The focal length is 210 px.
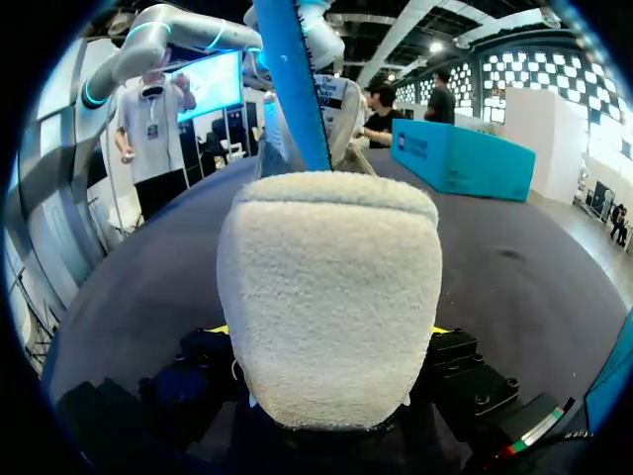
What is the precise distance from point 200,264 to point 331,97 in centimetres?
21.6

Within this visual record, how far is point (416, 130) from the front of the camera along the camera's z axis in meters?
0.421

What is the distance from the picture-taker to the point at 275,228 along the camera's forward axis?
0.046 m

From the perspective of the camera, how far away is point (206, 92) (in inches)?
54.00

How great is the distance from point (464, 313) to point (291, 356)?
15.4cm

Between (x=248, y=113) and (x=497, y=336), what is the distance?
17.358ft

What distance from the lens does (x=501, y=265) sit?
0.590 feet

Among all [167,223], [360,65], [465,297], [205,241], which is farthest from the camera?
[360,65]

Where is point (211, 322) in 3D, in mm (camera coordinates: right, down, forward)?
(-97, 65, 142)

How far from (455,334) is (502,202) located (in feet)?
1.471

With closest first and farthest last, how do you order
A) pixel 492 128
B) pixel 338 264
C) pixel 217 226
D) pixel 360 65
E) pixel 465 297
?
pixel 338 264, pixel 465 297, pixel 217 226, pixel 492 128, pixel 360 65

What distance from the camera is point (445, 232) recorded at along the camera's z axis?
0.800ft

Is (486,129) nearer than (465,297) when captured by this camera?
No

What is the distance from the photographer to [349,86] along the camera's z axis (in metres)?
0.123

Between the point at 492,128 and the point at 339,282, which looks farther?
the point at 492,128

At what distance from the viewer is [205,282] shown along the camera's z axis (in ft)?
0.595

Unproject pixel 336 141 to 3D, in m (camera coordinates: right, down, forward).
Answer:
(0.005, -0.078, 0.147)

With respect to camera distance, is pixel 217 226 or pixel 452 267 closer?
pixel 452 267

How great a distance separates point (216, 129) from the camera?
310.1cm

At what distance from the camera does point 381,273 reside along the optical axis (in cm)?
4.7

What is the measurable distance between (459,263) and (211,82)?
92.16 inches

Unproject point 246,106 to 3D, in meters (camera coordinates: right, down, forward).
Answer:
(-1.949, -3.188, 3.815)

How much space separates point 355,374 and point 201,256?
23.7 centimetres
